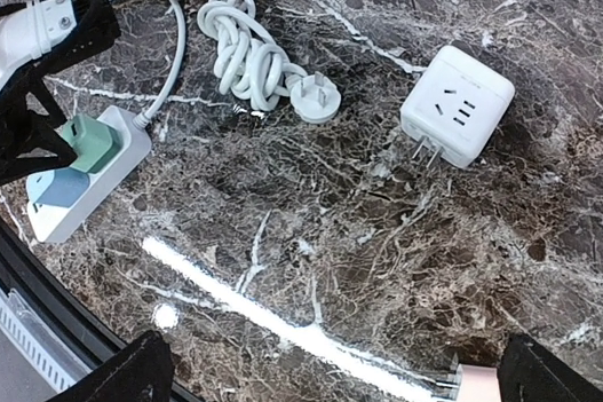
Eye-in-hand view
Splitting the image with a vertical line between the white power strip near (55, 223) and the plug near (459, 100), is the white power strip in the left or right part?
A. left
B. right
A
From the camera's view, the plug is not on which side of the white power strip: left or right?
A. left
B. right
A
If the picture were flipped upside down, would the white power strip be above the plug?
A. yes
B. no
A
Trimming the picture strip by strip from its top, does the white power strip survive longer than the plug?
A. no
B. yes
B
